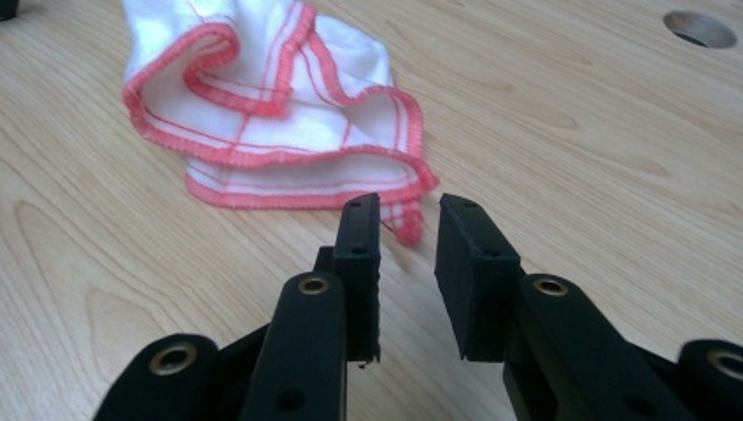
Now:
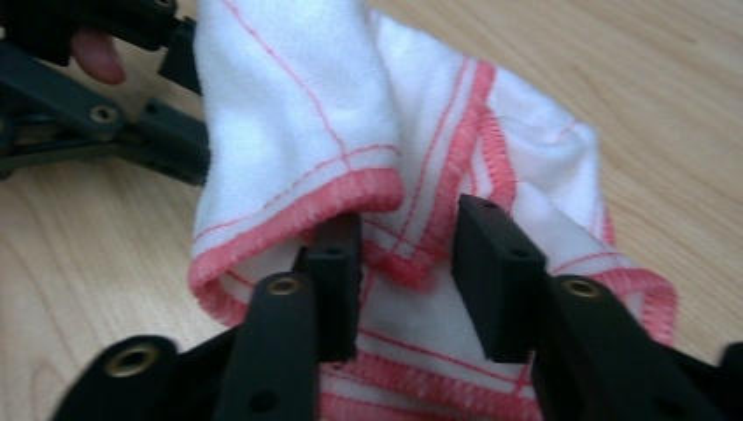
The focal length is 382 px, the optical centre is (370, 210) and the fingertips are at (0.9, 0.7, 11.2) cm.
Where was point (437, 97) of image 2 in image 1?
[277, 18]
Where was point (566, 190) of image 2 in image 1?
[371, 76]
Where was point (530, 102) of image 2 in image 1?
[346, 33]
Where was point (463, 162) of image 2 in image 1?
[297, 48]
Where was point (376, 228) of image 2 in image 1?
[246, 87]
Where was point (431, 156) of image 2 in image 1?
[275, 47]
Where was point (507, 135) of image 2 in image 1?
[330, 46]
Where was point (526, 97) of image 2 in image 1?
[344, 31]
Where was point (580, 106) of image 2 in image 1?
[390, 41]
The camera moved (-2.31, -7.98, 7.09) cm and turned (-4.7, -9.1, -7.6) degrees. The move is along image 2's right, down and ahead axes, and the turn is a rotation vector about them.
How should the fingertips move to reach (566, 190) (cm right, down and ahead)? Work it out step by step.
Match in image 1: (371, 76)
Lens distortion: small
Corrected for the turn = (371, 76) rotated by (4.7, 9.1, 7.6) degrees = (454, 43)
Shift in y = 43 − 190 = -147 px
Pixels from centre = 43 − 210 = -167 px
Depth = (focal length × move down − pixels from centre × move ahead) ÷ shift = (382 × (-7.98) − (-167) × 7.09) ÷ (-147) = (-3048.36 − (-1184.03)) ÷ (-147) = -1864.33 ÷ (-147) = 12.7 cm
Right of the camera = (x − centre x) × depth ÷ focal length = (566 − 370) × 12.7 ÷ 382 = 6.5 cm
Down from the camera = (y − centre y) × depth ÷ focal length = (190 − 210) × 12.7 ÷ 382 = -0.7 cm
Offset = (right, down, depth) − fingertips = (6.5, -0.7, 12.7) − (0.9, 0.7, 11.2) = (5.6, -1.4, 1.5) cm
Would the fingertips close on that exact spot? no
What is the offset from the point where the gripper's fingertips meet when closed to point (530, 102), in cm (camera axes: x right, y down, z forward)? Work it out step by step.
Match in image 1: (346, 33)
Lens distortion: small
Corrected for the turn = (346, 33) rotated by (4.7, 9.1, 7.6) degrees = (434, -6)
Shift in y = -6 − 102 = -108 px
Pixels from centre = -6 − 210 = -216 px
Depth = (focal length × move down − pixels from centre × move ahead) ÷ shift = (382 × (-7.98) − (-216) × 7.09) ÷ (-108) = (-3048.36 − (-1531.44)) ÷ (-108) = -1516.92 ÷ (-108) = 14.0 cm
Right of the camera = (x − centre x) × depth ÷ focal length = (530 − 370) × 14.0 ÷ 382 = 5.9 cm
Down from the camera = (y − centre y) × depth ÷ focal length = (102 − 210) × 14.0 ÷ 382 = -4.0 cm
Offset = (right, down, depth) − fingertips = (5.9, -4.0, 14.0) − (0.9, 0.7, 11.2) = (5.0, -4.7, 2.8) cm
Would the fingertips close on that exact spot? no
